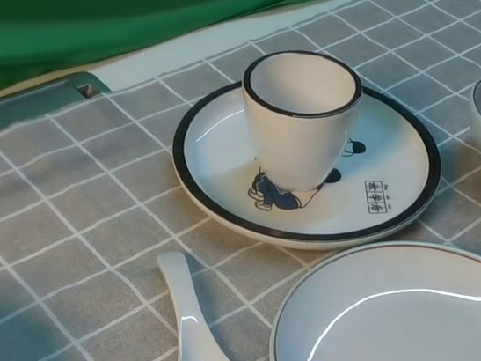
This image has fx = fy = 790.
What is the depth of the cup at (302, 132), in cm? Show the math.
Real span ~ 9.3 cm
Edge pixels: (302, 51), (302, 191)
Span in the image = 191 - 51 = 140 px
Distance from the camera = focal length * real span / span in the image = 790 * 9.3 / 140 = 52.5 cm
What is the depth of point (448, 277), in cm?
50.4
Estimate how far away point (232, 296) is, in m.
0.491
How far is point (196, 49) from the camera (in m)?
0.676
